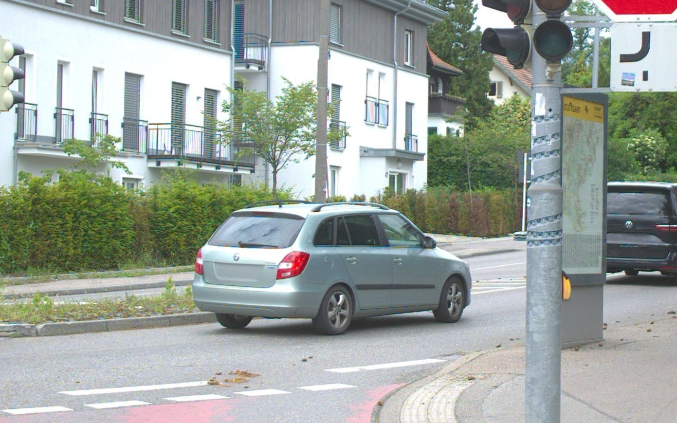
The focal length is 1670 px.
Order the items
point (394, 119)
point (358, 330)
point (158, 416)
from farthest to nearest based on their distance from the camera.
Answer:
point (394, 119), point (358, 330), point (158, 416)

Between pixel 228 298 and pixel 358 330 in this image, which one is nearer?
pixel 228 298

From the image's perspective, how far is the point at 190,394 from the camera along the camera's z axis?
43.0ft

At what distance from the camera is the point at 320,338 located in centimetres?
1836

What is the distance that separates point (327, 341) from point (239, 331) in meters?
1.49

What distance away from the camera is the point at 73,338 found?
59.5 ft

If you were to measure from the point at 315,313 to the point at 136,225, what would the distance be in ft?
60.0

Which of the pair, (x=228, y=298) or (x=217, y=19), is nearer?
(x=228, y=298)

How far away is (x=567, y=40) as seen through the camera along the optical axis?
10.0 metres

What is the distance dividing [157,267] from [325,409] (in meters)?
24.1

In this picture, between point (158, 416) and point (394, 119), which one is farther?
point (394, 119)

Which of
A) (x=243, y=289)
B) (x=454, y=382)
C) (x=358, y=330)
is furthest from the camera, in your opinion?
(x=358, y=330)

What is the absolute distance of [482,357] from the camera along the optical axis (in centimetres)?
1648

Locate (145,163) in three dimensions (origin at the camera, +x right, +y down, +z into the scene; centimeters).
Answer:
(-569, -140, 4931)

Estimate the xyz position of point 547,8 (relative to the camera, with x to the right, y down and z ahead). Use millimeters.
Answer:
(1290, -1247, 10294)

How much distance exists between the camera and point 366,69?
208ft

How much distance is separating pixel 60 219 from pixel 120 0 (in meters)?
15.3

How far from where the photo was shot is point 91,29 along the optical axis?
46.5 m

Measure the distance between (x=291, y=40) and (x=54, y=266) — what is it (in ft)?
92.8

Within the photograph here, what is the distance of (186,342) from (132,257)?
60.7ft

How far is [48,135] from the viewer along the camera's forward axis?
44624 millimetres

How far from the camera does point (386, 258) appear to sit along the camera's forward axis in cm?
1926

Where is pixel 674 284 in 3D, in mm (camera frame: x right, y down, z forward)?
(6371, 1367, 31565)
